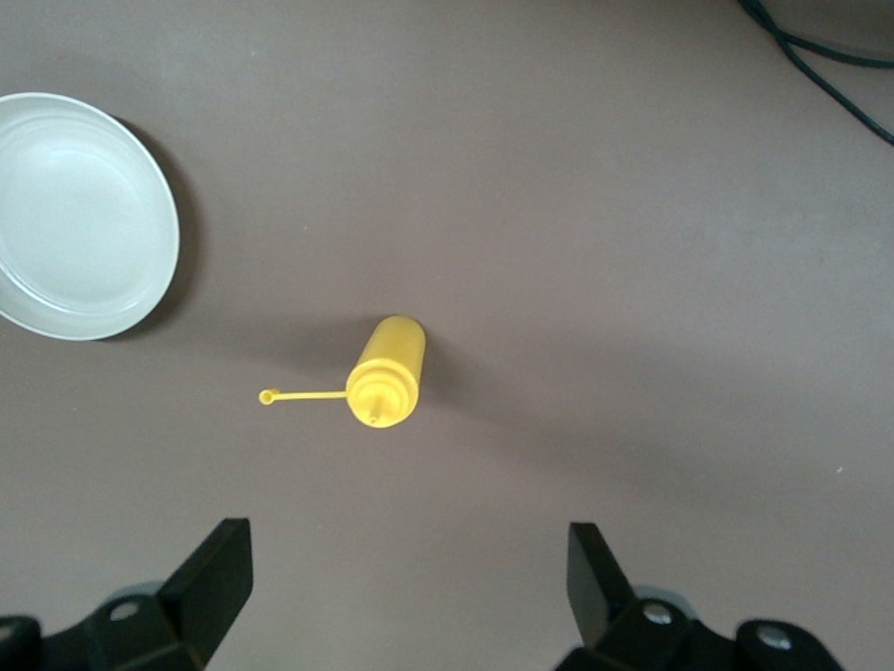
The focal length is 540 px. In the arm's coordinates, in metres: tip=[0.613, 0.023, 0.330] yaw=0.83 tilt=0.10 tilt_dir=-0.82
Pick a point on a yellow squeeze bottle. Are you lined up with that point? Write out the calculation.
Yellow squeeze bottle: at (387, 369)
Going straight down, the gripper lands at: (437, 324)
Offset right in the picture ≈ -0.031 m
Offset up in the picture ≈ -0.002 m
Picture right, in the arm's axes = (cos(yaw), sin(yaw)) = (cos(0.83), sin(0.83)) = (0.675, 0.738)
Picture up, in the arm's axes = (-sin(yaw), cos(yaw)) = (-0.738, 0.675)
Move = offset right · picture right + offset up · picture up = -0.031 · (0.675, 0.738) + (-0.002) · (-0.738, 0.675) = (-0.019, -0.024) m
Goal = tip + move = (0.613, 0.023) + (-0.019, -0.024) = (0.594, -0.001) m
Distance to move = √((-0.019)² + (-0.024)²) = 0.031 m
Lined up (within 0.02 m)? 0.031 ≥ 0.02, so no
